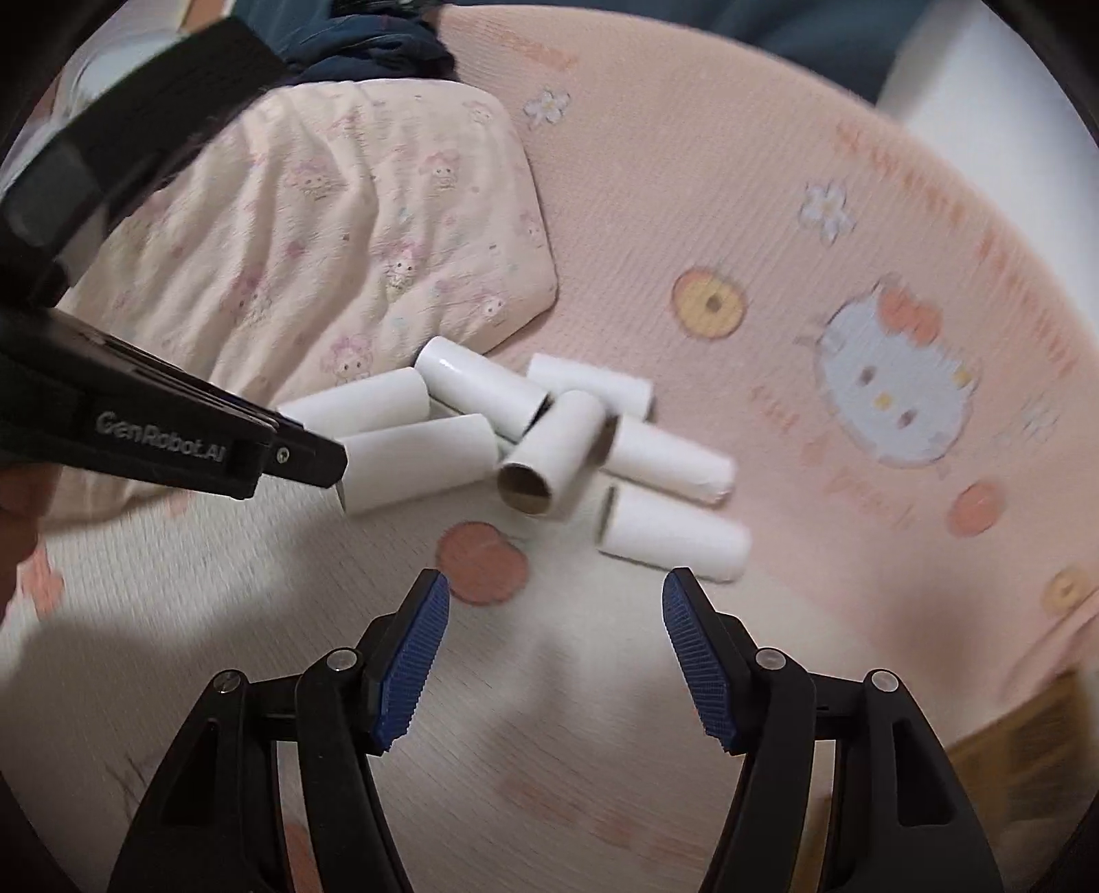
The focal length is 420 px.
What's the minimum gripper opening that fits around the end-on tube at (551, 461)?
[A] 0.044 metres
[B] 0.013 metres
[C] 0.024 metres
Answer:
A
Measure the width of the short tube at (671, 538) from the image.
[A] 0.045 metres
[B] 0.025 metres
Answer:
A
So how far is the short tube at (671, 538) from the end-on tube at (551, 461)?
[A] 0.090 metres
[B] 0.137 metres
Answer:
A
